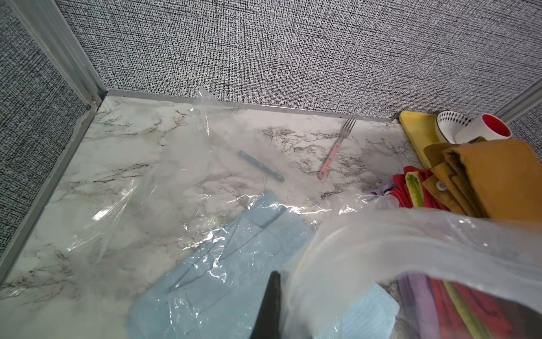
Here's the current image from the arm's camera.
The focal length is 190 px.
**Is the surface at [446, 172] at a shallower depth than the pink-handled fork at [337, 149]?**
yes

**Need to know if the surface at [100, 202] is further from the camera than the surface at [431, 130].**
no

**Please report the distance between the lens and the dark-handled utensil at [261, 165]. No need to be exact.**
about 16in

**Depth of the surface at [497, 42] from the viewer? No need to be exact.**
about 18in

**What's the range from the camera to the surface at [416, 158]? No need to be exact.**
about 20in

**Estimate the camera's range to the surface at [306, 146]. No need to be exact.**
about 18in

